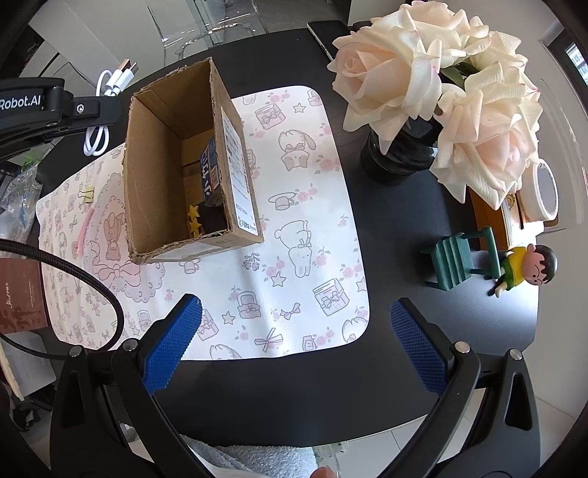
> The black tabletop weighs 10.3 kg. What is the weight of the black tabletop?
10.3 kg
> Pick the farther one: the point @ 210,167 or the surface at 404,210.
surface at 404,210
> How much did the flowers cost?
Can't tell from the photo.
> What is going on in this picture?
A robot gripper hangs over a black table holding a patterned mat, an open cardboard container, pale flowers and a few small toys.
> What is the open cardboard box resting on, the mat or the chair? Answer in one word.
Mat
